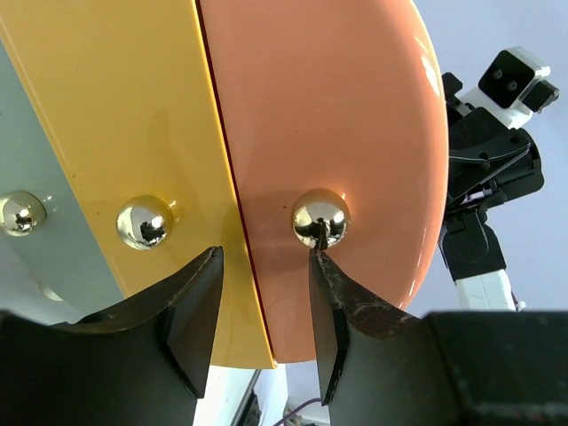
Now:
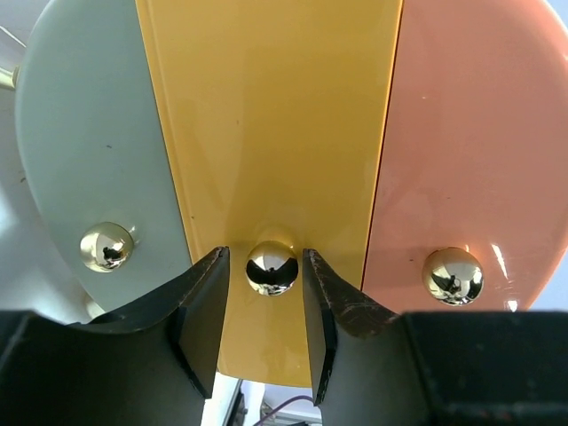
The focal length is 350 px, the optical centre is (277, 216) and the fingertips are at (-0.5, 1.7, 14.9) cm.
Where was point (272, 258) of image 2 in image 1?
[140, 211]
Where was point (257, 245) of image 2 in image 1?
[129, 200]
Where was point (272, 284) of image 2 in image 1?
[146, 238]
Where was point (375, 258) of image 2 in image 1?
[249, 208]
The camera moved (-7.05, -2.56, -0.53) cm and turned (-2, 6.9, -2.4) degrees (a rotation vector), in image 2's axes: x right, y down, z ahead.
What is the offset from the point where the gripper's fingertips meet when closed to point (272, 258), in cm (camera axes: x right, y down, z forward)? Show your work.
In image 1: (140, 211)
Lens distortion: small
With the camera's turn undone = (140, 211) rotated by (2, -6.9, 2.4) degrees = (89, 191)
Shift in x = 89 − 272 = -183 px
Pixels from centre = 89 − 277 = -188 px
Depth = (focal length × move right − pixels from centre × move ahead) / shift = (350 × (-7.05) − (-188) × (-0.53)) / (-183) = (-2467.5 − 99.64) / (-183) = -2567.14 / (-183) = 14.0 cm
Right of the camera = (x − centre x) × depth / focal length = (272 − 277) × 14.0 / 350 = -0.2 cm
Down from the camera = (y − centre y) × depth / focal length = (258 − 216) × 14.0 / 350 = 1.7 cm
Offset = (right, down, depth) − fingertips = (-0.2, 1.7, 14.0) − (-0.5, 1.7, 14.9) = (0.3, 0.0, -0.9) cm
Between the fingers? yes
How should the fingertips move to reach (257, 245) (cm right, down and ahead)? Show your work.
In image 1: (129, 200)
Lens distortion: small
With the camera's turn undone = (129, 200) rotated by (2, -6.9, 2.4) degrees = (77, 179)
Shift in x = 77 − 257 = -180 px
Pixels from centre = 77 − 277 = -200 px
Depth = (focal length × move right − pixels from centre × move ahead) / shift = (350 × (-7.05) − (-200) × (-0.53)) / (-180) = (-2467.5 − 106) / (-180) = -2573.5 / (-180) = 14.3 cm
Right of the camera = (x − centre x) × depth / focal length = (257 − 277) × 14.3 / 350 = -0.8 cm
Down from the camera = (y − centre y) × depth / focal length = (245 − 216) × 14.3 / 350 = 1.2 cm
Offset = (right, down, depth) − fingertips = (-0.8, 1.2, 14.3) − (-0.5, 1.7, 14.9) = (-0.3, -0.5, -0.6) cm
Between the fingers? yes
